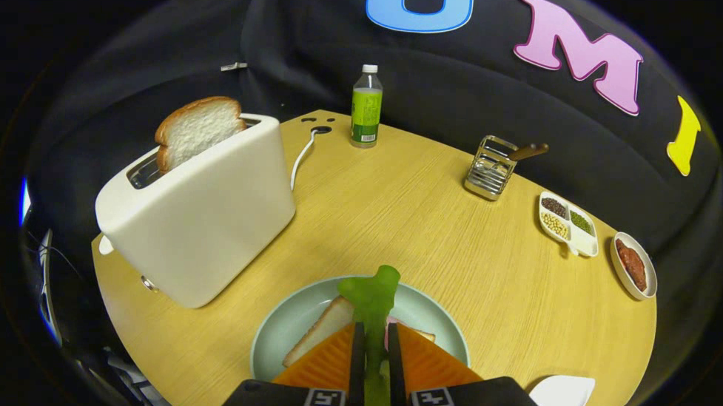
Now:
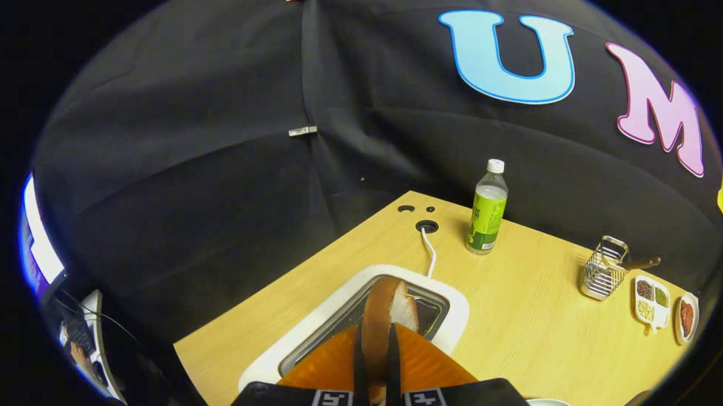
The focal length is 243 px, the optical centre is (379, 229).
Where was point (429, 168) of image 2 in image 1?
[337, 90]
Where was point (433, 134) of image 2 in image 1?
[341, 62]
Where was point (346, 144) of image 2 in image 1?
[270, 76]
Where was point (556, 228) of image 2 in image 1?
[454, 141]
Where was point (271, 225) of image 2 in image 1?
hidden
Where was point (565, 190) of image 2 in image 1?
[459, 104]
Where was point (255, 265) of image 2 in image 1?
hidden
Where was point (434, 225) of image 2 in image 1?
[327, 129]
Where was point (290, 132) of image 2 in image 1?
[222, 68]
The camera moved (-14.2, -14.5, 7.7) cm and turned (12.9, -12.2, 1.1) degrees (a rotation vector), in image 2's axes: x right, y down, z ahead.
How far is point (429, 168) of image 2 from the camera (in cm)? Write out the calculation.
In image 1: (337, 90)
Lens distortion: too large to triangulate
Depth by eye ≈ 70.9 cm
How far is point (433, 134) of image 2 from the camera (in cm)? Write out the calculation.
In image 1: (341, 62)
Lens distortion: too large to triangulate
Depth by eye ≈ 63.0 cm
